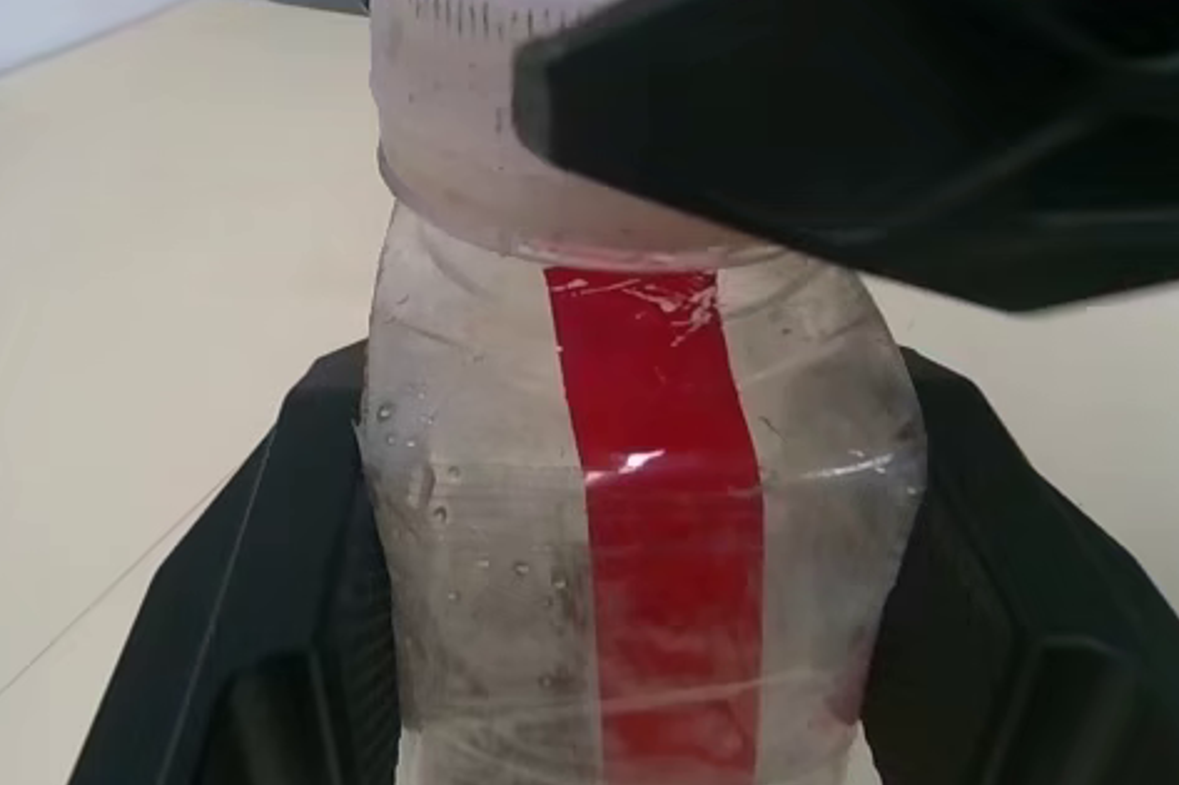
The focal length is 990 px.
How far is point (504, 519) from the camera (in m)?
0.06
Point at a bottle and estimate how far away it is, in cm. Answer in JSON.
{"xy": [641, 427], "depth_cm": 6.3}
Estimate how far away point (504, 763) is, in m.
0.07
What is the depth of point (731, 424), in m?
0.06
